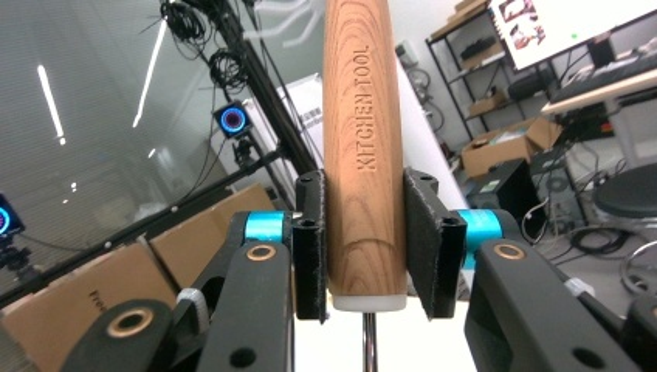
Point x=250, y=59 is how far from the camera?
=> 1.360 m.
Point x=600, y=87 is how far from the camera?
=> 1.142 m.
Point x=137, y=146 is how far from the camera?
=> 2.417 m.
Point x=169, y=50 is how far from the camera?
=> 2.565 m.
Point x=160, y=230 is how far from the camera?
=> 2.029 m.
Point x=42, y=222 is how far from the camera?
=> 2.125 m.
